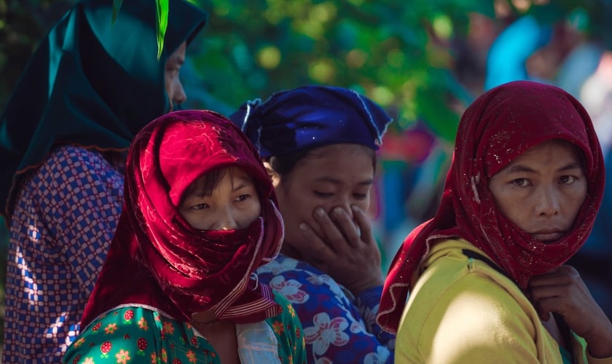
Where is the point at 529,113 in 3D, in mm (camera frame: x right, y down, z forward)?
(624, -192, 5262)

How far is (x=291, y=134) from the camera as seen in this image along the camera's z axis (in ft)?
22.8

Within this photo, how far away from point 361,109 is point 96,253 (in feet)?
4.39

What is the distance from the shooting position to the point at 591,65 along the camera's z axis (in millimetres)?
17953

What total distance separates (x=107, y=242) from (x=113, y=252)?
81 cm

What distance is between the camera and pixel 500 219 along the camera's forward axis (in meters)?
5.30

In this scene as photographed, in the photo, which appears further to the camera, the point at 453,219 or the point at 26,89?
the point at 26,89

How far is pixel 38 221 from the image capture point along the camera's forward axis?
6477 millimetres

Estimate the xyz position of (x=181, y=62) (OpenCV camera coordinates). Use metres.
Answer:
(-0.50, -0.48, 7.57)

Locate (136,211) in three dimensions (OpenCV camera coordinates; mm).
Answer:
(-475, 83, 5281)

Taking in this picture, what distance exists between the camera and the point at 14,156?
7.00 meters

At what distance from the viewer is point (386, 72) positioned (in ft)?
49.2

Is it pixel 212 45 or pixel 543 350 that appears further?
pixel 212 45

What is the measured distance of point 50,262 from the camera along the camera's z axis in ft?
21.2

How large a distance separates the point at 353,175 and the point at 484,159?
1.51 meters

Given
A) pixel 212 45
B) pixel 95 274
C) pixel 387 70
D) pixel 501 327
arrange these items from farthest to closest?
pixel 387 70 > pixel 212 45 > pixel 95 274 > pixel 501 327

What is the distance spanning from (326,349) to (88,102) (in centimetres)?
144

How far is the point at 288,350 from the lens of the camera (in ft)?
18.4

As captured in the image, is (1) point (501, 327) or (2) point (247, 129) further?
(2) point (247, 129)

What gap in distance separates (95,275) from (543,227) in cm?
161

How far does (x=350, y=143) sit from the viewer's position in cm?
692

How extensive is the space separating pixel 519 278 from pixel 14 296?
2043 millimetres

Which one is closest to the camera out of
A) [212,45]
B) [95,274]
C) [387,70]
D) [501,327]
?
[501,327]
